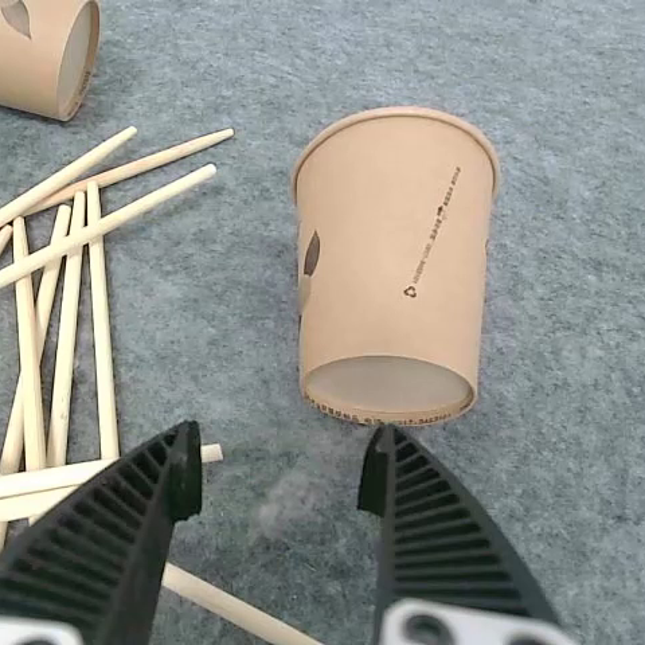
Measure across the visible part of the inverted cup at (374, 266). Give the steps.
Actual span: about 5.6 cm
Edges: (297, 266), (485, 266)
Span in pixels = 485 - 297 = 188 px
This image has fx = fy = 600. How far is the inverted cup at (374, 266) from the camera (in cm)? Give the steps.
Depth = focal length * actual span / span in pixels = 600 * 5.6 / 188 = 17.9 cm
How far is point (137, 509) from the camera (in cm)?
10.8
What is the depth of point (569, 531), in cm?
19.1
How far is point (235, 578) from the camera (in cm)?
17.3
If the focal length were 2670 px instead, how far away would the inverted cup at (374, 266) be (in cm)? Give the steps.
Depth = focal length * actual span / span in pixels = 2670 * 5.6 / 188 = 79.5 cm
